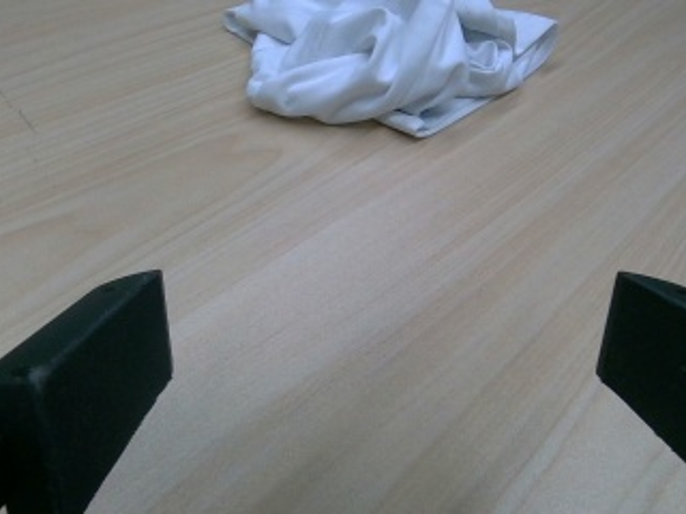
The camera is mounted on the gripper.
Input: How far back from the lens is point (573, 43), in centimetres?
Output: 29.1 centimetres
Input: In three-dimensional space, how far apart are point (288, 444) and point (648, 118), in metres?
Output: 0.244 metres
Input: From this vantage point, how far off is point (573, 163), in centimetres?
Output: 21.7 centimetres
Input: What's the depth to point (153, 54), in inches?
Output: 10.1 inches
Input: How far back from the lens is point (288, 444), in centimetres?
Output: 13.2 centimetres
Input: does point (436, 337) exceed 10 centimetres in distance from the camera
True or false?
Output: True
